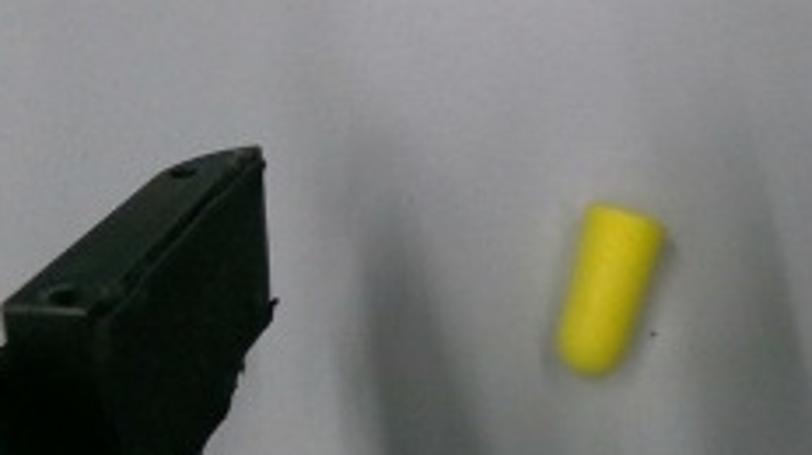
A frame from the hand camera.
The width across the little yellow plug works out to 0.4 inches.
The estimated depth of the little yellow plug from the camera is 4.3 inches.
The real-world length of the little yellow plug comes to approximately 0.9 inches.
